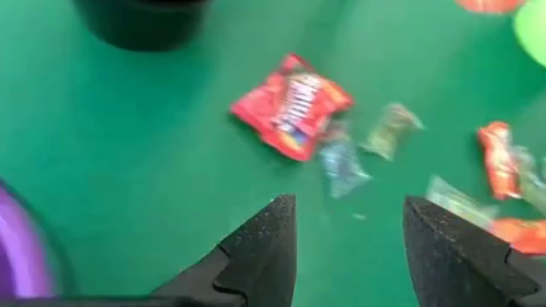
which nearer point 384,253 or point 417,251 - Point 417,251
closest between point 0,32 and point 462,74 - Point 0,32
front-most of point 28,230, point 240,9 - Point 28,230
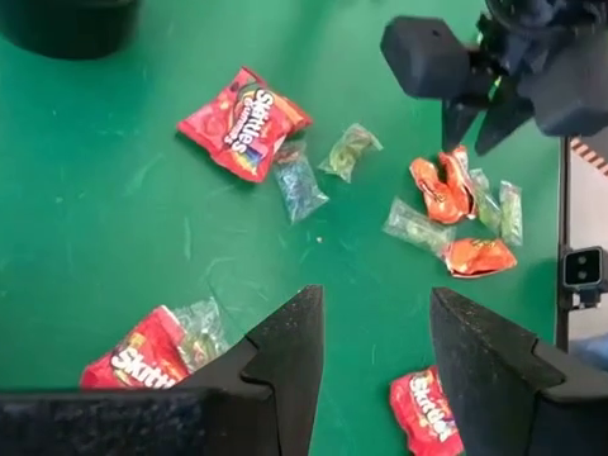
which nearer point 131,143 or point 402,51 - Point 402,51
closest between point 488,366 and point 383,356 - Point 488,366
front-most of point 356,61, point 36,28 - Point 36,28
